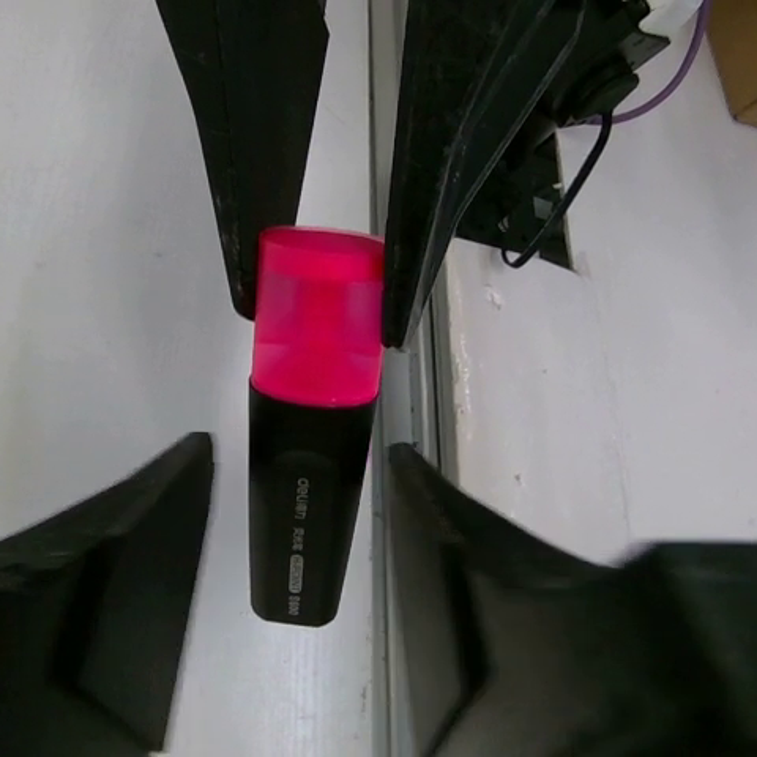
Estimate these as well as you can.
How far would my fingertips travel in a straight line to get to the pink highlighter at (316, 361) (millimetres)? 35
